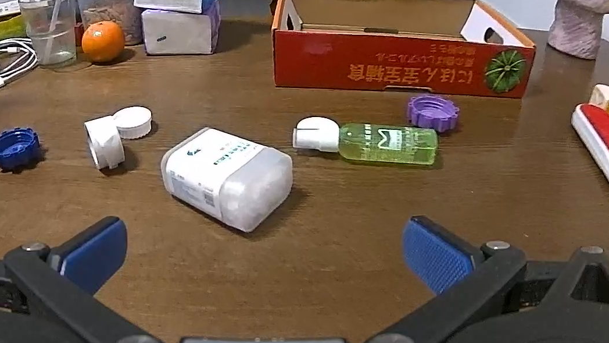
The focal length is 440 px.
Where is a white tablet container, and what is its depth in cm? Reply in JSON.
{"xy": [227, 177], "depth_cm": 30.9}
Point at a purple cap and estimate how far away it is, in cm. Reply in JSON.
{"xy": [433, 111], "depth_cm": 43.6}
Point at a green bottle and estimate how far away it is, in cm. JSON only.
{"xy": [376, 141], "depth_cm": 37.7}
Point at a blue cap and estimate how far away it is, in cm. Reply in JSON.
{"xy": [16, 148], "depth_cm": 39.0}
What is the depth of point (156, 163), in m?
0.40
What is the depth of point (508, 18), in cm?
138.1
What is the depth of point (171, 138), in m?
0.43
